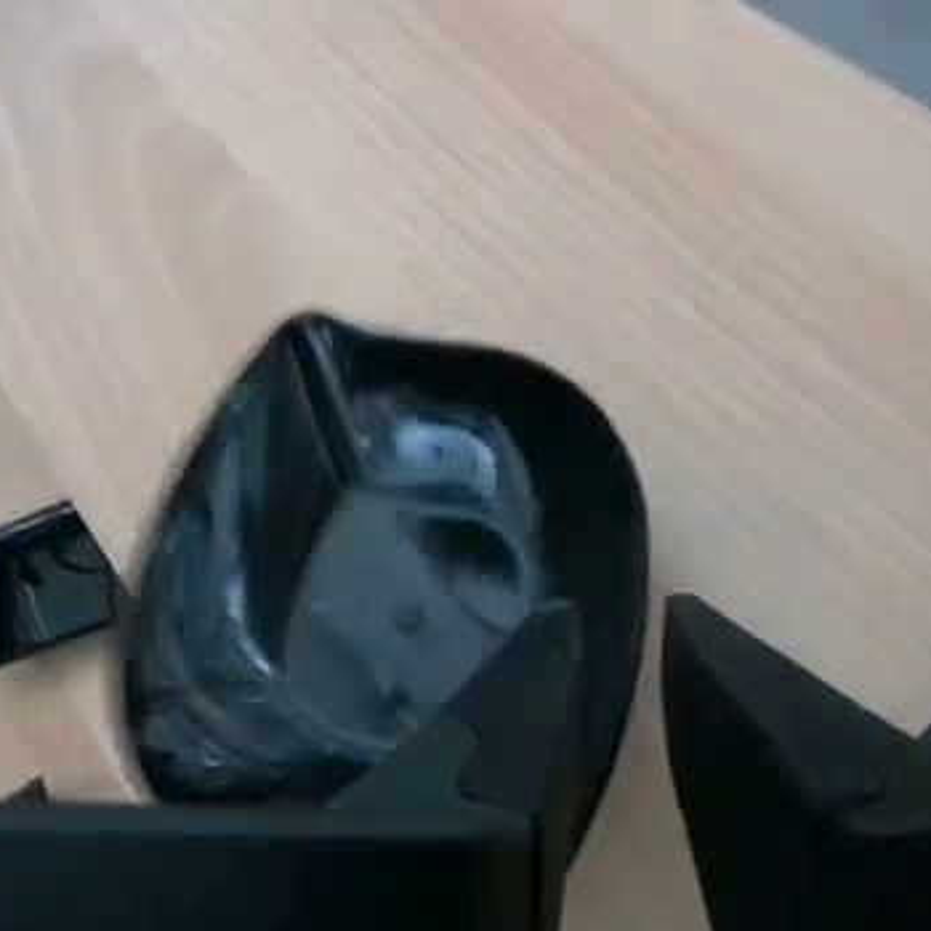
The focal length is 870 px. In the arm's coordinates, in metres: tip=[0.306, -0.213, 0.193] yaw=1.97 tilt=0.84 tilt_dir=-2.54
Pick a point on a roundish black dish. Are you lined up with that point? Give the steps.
Roundish black dish: pixel (402, 501)
Where the gripper would land if lowered vertically: (623, 662)
Error right in the image ≈ -0.034 m
Error up in the image ≈ 0.027 m
Image right, in the arm's axes = (cos(yaw), sin(yaw)) = (cos(1.97), sin(1.97)) = (-0.389, 0.921)
Image up, in the arm's axes = (-sin(yaw), cos(yaw)) = (-0.921, -0.389)
Move = error right * image right + error up * image up = -0.034 * (-0.389, 0.921) + 0.027 * (-0.921, -0.389) = (-0.012, -0.042) m
Goal = tip + move = (0.306, -0.213) + (-0.012, -0.042) = (0.294, -0.255) m
Distance to move = sqrt((-0.012)^2 + (-0.042)^2) = 0.044 m
Lined up (within 0.02 m)? 0.044 >= 0.02, so no
